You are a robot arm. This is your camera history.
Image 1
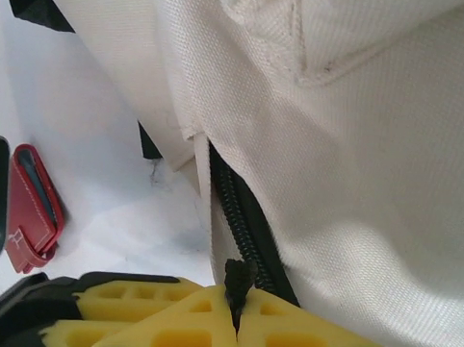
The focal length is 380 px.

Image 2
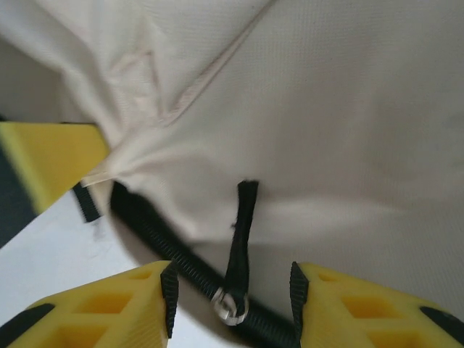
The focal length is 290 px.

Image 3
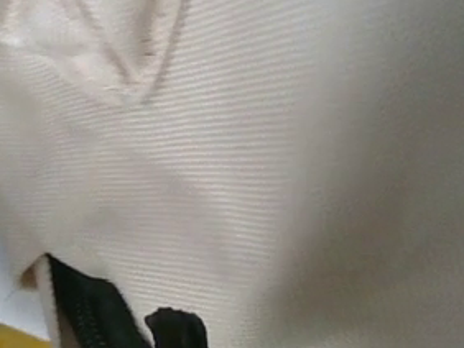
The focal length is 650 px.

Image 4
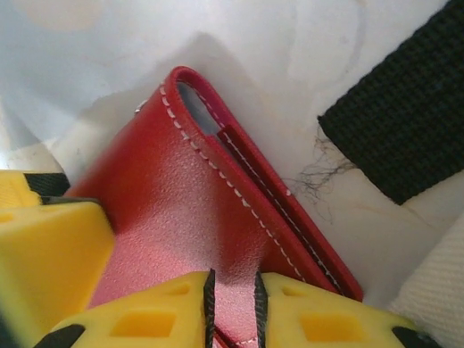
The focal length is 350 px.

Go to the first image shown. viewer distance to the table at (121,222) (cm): 24
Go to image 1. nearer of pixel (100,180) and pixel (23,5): pixel (23,5)
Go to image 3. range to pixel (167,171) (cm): 17
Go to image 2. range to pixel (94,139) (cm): 13
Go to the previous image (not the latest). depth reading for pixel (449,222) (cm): 13
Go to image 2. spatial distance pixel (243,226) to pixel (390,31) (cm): 11
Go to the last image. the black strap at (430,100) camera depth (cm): 6
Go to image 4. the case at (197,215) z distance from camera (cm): 9
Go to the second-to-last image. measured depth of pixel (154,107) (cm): 16
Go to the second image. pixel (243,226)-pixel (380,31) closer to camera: pixel (380,31)
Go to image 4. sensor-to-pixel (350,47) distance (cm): 7
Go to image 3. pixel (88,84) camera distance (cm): 17
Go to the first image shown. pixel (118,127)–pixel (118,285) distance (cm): 10
